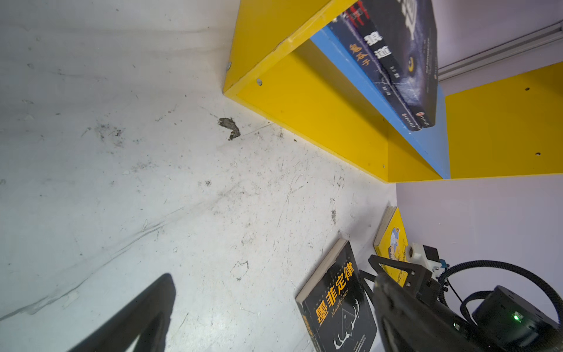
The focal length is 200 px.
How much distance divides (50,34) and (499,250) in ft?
2.820

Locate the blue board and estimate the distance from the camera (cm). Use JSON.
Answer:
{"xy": [429, 146], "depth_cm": 35.6}

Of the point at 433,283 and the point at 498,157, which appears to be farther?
the point at 498,157

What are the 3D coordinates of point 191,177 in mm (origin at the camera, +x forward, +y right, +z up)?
(220, -93, -5)

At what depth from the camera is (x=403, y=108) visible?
233mm

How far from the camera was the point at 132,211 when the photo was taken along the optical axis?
18.2 centimetres

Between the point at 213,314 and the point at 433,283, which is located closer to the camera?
the point at 213,314

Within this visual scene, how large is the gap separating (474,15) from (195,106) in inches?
24.65

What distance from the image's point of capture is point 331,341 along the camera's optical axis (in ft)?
1.063

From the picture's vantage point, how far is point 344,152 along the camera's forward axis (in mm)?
414

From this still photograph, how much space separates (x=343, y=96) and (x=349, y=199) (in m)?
0.211

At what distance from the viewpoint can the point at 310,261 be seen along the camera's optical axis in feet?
1.092

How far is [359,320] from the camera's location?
0.386m

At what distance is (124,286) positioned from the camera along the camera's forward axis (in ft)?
0.569

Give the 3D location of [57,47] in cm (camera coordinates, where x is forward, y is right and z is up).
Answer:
(15.9, -17.6, 9.5)

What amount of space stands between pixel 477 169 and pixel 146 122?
607 millimetres

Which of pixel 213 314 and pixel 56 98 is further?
pixel 213 314

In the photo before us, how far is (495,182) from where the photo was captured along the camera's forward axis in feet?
1.682
